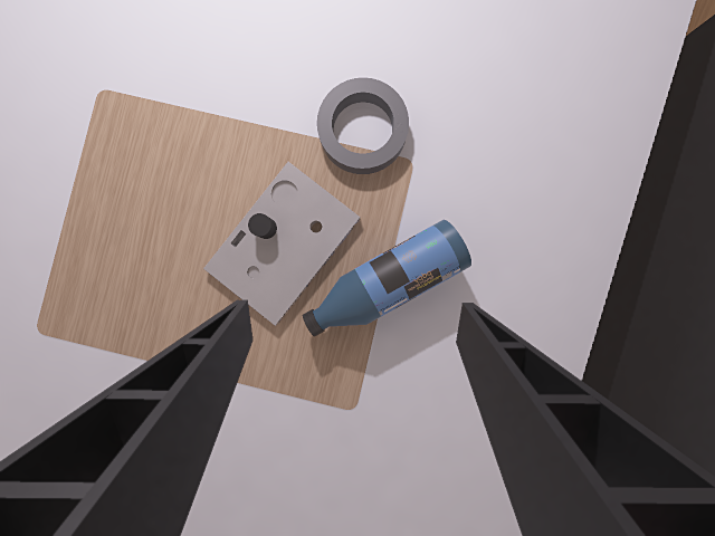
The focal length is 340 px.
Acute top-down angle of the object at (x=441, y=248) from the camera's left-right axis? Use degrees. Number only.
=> 29
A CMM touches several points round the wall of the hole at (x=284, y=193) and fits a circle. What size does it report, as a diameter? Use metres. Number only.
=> 0.034
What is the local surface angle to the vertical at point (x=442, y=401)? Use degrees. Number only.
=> 90
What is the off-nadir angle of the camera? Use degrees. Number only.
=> 2
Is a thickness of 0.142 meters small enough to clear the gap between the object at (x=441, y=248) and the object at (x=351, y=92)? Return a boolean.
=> false
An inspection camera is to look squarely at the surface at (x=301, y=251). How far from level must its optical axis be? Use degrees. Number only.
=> 90
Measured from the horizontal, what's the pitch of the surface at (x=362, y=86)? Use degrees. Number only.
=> 2
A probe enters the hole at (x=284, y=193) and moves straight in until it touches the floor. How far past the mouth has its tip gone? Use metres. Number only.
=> 0.004
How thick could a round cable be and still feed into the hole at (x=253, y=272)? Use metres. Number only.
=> 0.015
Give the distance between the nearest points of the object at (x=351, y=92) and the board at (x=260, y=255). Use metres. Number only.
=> 0.035
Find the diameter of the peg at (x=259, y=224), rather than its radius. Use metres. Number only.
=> 0.027
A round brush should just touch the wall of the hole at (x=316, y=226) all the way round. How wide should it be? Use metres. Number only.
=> 0.015
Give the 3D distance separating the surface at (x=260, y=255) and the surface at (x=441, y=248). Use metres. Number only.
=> 0.218
